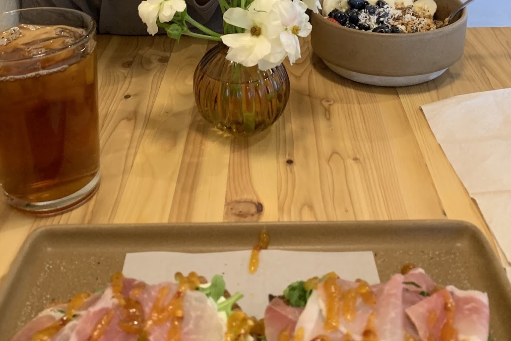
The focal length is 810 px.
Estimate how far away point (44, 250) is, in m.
0.549
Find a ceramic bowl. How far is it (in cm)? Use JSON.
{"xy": [393, 47], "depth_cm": 67.7}
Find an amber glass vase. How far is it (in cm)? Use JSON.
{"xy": [239, 94], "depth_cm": 62.4}
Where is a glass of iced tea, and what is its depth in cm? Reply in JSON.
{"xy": [36, 103], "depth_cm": 52.9}
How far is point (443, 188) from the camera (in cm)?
59.2
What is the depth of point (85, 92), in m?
0.553
